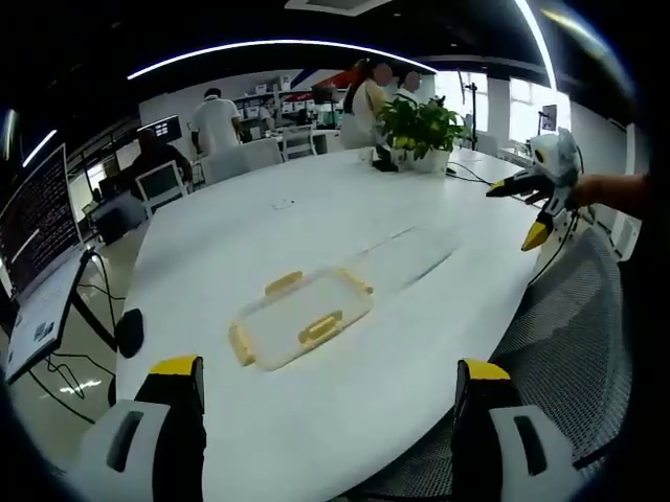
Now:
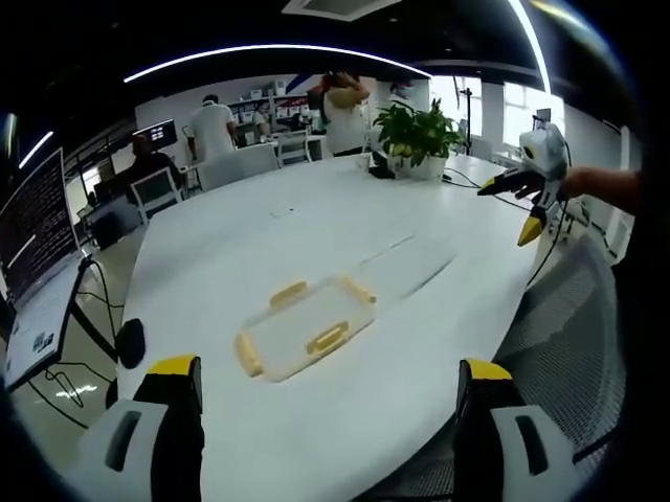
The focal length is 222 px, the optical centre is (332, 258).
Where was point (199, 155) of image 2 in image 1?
[203, 150]
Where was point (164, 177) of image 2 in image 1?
[170, 171]
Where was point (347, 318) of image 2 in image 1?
[340, 308]
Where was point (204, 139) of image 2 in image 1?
[208, 134]
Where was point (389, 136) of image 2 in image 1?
[392, 129]
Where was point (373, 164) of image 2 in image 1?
[376, 158]
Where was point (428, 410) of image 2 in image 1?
[422, 405]
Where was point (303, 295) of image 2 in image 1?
[298, 285]
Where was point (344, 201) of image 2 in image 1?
[346, 193]
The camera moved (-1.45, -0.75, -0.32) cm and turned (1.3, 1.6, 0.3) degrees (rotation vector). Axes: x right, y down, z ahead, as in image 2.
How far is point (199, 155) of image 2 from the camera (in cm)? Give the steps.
Match in image 1: (203, 150)
Lens distortion: too large to triangulate
Depth ≈ 217.0 cm
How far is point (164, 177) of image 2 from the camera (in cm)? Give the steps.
Match in image 1: (170, 171)
Lens distortion: too large to triangulate
Depth ≈ 166.1 cm
